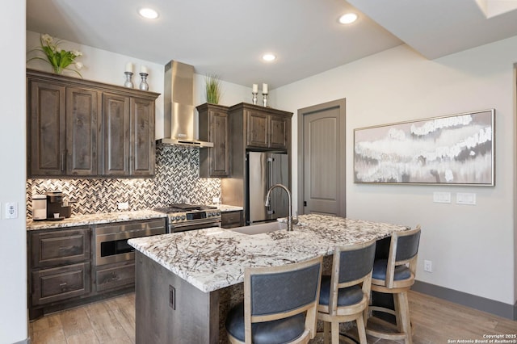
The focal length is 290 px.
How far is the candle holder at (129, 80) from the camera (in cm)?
356.4
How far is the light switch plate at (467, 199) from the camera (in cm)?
296.9
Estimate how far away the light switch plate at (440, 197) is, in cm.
313.5
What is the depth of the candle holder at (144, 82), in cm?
368.2
